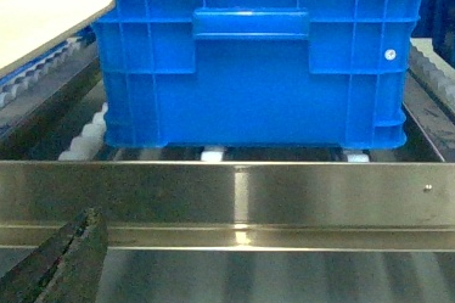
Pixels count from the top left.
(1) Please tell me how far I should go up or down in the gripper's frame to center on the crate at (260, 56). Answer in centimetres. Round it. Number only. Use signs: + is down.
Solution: 11
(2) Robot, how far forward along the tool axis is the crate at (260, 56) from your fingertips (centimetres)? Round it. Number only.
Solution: 36
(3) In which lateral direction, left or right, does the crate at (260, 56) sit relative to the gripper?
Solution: left
